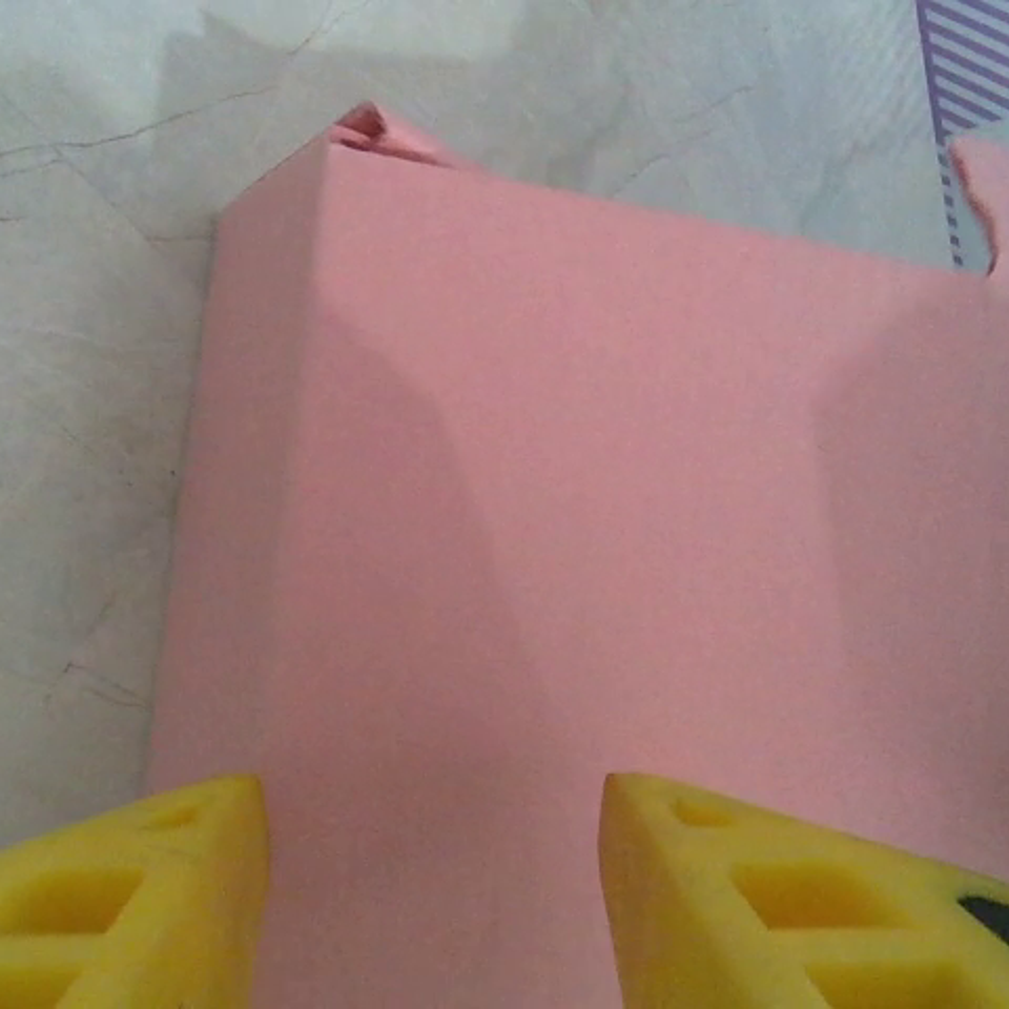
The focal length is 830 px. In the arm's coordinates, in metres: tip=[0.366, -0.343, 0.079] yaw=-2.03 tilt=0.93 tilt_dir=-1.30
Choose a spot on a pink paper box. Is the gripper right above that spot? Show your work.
Pink paper box: at (574, 488)
Where the gripper would land: (394, 809)
Offset right in the picture ≈ 0.021 m
Offset up in the picture ≈ 0.038 m
Picture right, in the arm's axes = (cos(yaw), sin(yaw)) = (cos(-2.03), sin(-2.03)) = (-0.443, -0.896)
Picture up, in the arm's axes = (-sin(yaw), cos(yaw)) = (0.896, -0.443)
Move = offset right × picture right + offset up × picture up = 0.021 × (-0.443, -0.896) + 0.038 × (0.896, -0.443) = (0.025, -0.036) m
Goal = tip + move = (0.366, -0.343) + (0.025, -0.036) = (0.391, -0.379) m
Length of the move = √(0.025² + (-0.036)²) = 0.044 m
Lined up (within 0.02 m)? 0.044 ≥ 0.02, so no
